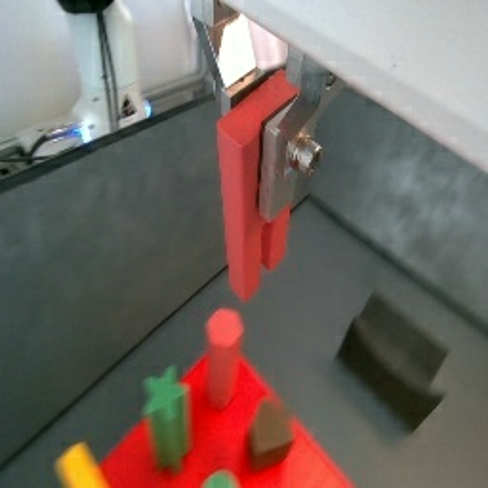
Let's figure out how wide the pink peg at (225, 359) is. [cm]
3.0
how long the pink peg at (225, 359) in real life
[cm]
9.5
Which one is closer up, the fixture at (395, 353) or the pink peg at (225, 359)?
pink peg
